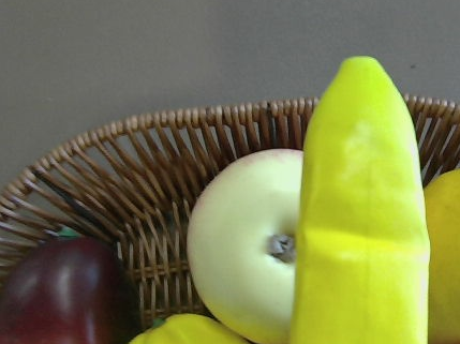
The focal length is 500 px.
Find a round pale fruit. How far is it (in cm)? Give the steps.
Location: (243, 217)
Endpoints: (236, 332), (247, 155)
Apparent span = sqrt((247 - 236)^2 + (332 - 155)^2) = 177 px
Actual span: about 7.5 cm
Distance = focal length * actual span / apparent span = 500 * 7.5 / 177 = 21.2 cm
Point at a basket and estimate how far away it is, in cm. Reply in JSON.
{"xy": [124, 183], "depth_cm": 24.8}
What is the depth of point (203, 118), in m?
0.239
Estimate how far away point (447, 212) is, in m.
0.194
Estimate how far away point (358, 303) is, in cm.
8.1
